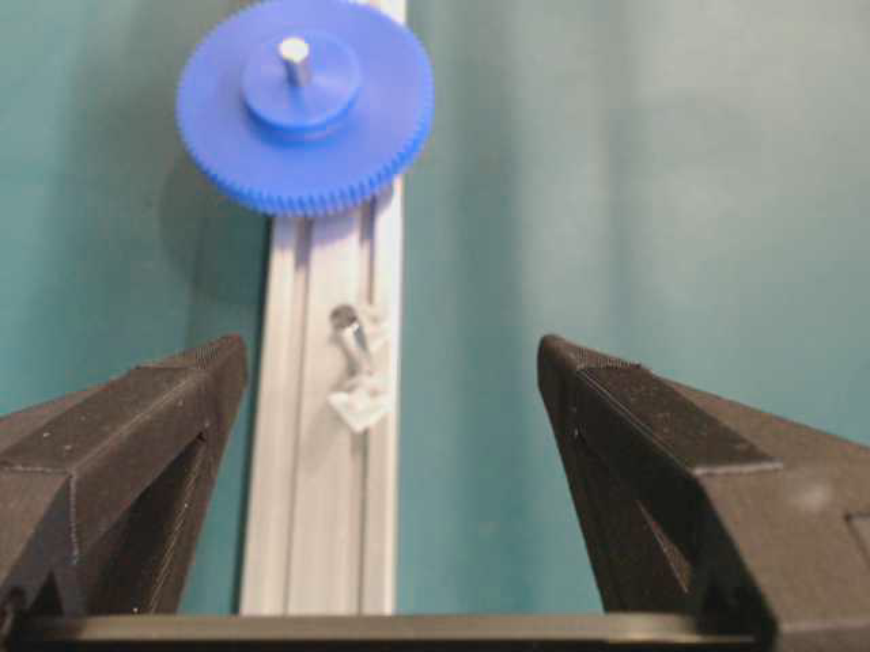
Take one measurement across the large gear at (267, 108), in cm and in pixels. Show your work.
Real size: about 12.3 cm
Edge pixels: (177, 108), (432, 108)
Apparent size = 432 - 177 = 255 px
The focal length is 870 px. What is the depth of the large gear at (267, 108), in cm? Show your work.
Depth = focal length * real size / apparent size = 870 * 12.3 / 255 = 42.0 cm
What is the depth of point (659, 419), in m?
0.12
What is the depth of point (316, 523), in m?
0.36
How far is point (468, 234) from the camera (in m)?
0.44
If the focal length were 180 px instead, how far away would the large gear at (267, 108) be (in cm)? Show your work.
Depth = focal length * real size / apparent size = 180 * 12.3 / 255 = 8.7 cm
